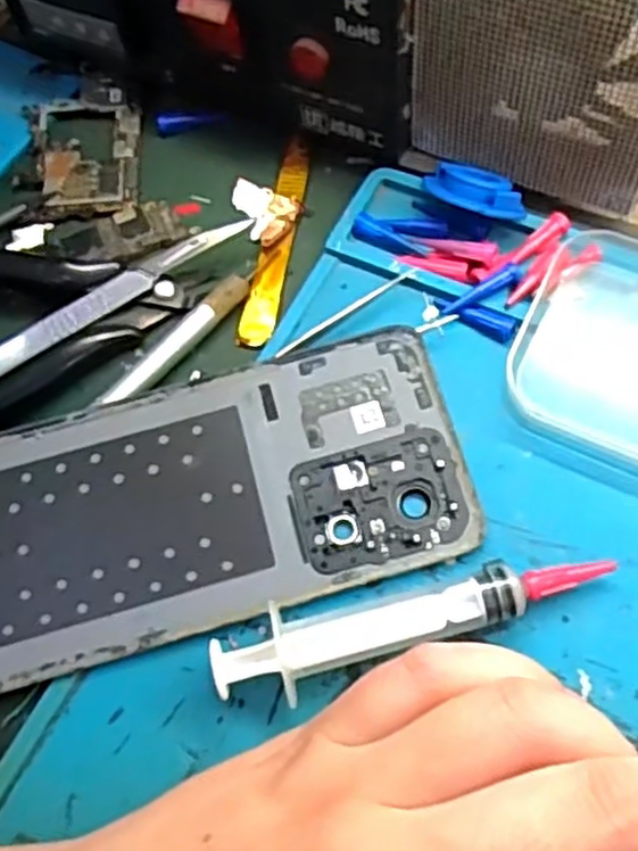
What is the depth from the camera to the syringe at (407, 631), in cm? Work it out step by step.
Edges: (220, 700), (560, 564)
Real size parallel to the image plane ≈ 9.4 cm
Size in the image = √((560 - 220)² + (700 - 564)²) = 366 px
Focal length ≈ 800 px
Depth = focal length × real size / size in the image = 800 × 9.4 / 366 = 20.5 cm
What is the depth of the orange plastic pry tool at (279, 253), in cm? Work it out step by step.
Edges: (305, 140), (251, 349)
Real size parallel to the image plane ≈ 7.3 cm
Size in the image = √((305 - 251)² + (349 - 140)²) = 216 px
Depth = focal length × real size / size in the image = 800 × 7.3 / 216 = 27.0 cm
